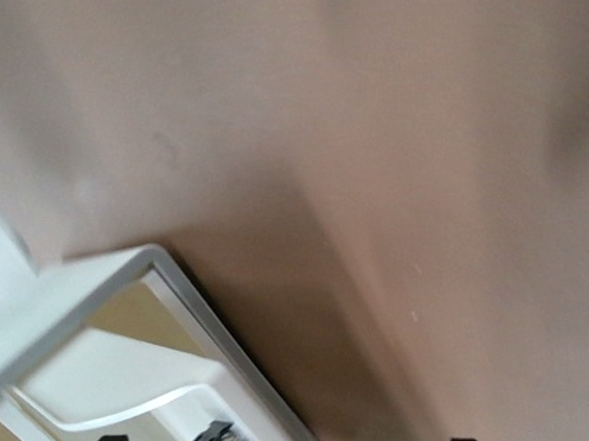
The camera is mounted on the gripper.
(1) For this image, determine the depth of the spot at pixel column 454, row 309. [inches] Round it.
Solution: 10
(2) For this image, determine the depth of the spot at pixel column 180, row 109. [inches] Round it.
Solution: 12
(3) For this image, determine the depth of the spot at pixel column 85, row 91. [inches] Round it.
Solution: 14
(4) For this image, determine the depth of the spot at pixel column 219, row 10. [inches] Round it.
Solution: 9
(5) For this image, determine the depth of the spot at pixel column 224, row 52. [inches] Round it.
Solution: 10
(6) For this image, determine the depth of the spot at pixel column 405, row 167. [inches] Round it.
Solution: 9
